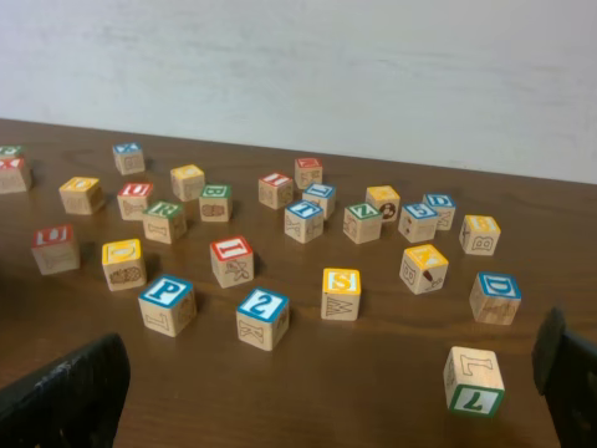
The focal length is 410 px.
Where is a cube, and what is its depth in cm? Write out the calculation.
Location: (472, 372)
Edges: (469, 415), (478, 350)
Span in the image = √((478 - 469)² + (415 - 350)²) = 66 px
Physical span ≈ 4.3 cm
Distance = focal length · physical span / span in the image = 410 · 4.3 / 66 = 26.7 cm
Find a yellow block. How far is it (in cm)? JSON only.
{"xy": [121, 250], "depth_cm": 34.0}
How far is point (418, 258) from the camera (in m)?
0.357
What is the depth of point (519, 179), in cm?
58.6
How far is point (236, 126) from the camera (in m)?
0.619
